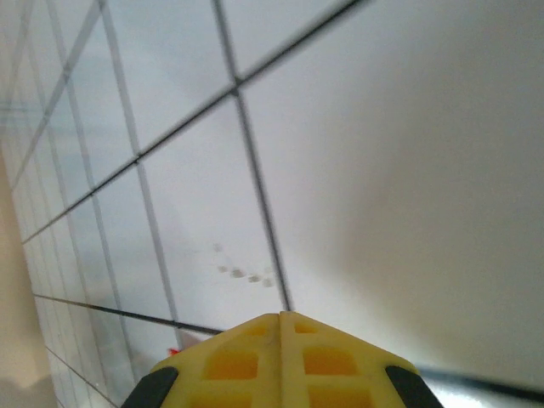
I'd like the distance from the camera to the spot at pixel <200, 177>.
a. 15.2 cm b. 8.8 cm
a
Need depth of the spot at pixel <515, 218> from the camera.
a. 14.9 cm b. 7.0 cm c. 68.1 cm d. 31.8 cm
b
At what distance from the camera does the spot at pixel <170, 204> appear?
a. 17.7 cm b. 8.9 cm
a
How much distance separates the camera from the spot at pixel <300, 257>?
a. 24.9 cm b. 11.6 cm c. 17.0 cm
b
